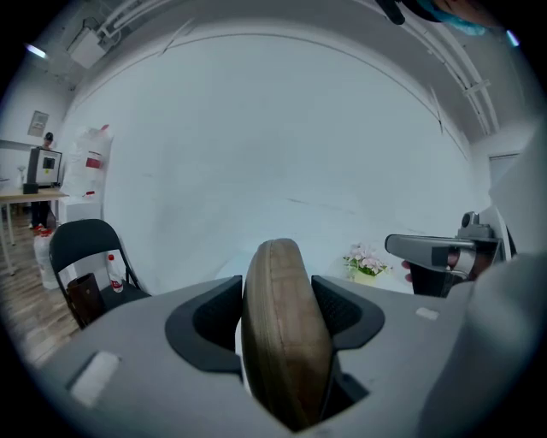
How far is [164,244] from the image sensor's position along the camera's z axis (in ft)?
1.635

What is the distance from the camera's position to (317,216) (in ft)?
1.708

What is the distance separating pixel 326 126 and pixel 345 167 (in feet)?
0.664

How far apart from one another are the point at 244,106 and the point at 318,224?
0.609 metres

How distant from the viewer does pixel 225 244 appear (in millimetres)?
514

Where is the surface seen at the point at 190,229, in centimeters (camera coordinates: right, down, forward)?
(-37.1, 5.1, 50.0)

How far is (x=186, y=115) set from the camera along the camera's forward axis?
44.0cm

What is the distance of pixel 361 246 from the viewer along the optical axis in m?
0.509

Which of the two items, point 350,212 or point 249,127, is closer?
point 249,127

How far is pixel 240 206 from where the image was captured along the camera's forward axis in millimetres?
502

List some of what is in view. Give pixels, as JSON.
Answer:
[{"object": "case", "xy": [281, 334]}]

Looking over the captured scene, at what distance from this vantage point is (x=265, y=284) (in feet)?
0.271

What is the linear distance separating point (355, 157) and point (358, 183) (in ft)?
0.390

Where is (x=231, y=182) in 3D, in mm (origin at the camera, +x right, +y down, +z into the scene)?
(-178, -141, 490)

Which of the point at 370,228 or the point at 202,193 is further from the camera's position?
the point at 370,228

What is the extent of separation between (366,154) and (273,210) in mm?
515

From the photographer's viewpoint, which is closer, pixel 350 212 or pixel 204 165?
pixel 204 165

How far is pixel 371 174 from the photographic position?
0.512 meters
